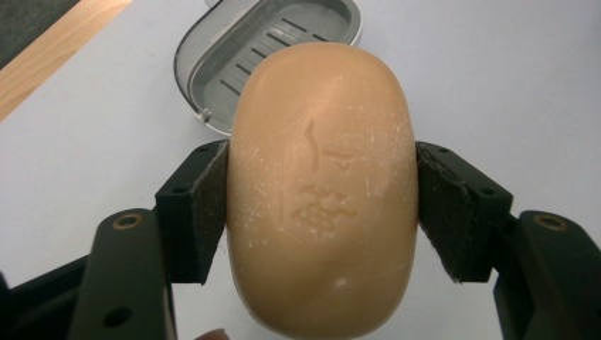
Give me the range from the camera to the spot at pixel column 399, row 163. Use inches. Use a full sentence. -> Along the camera's viewing axis, the spot at pixel column 399, row 163 is 3.6 inches out.
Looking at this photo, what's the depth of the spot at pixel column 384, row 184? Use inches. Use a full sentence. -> From the lens, the spot at pixel column 384, row 184 is about 3.4 inches away.
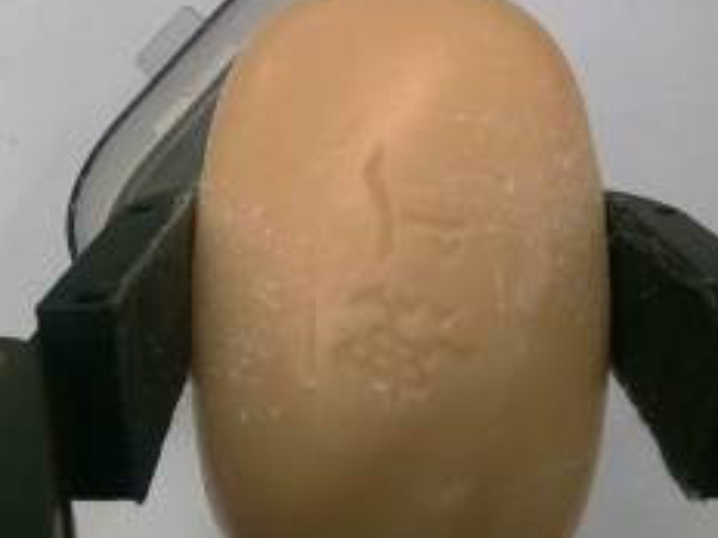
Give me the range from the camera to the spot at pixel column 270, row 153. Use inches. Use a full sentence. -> Along the camera's viewing axis, the spot at pixel column 270, row 153 is 3.6 inches out.
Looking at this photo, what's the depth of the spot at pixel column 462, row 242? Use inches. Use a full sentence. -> From the lens, the spot at pixel column 462, row 242 is about 3.4 inches away.
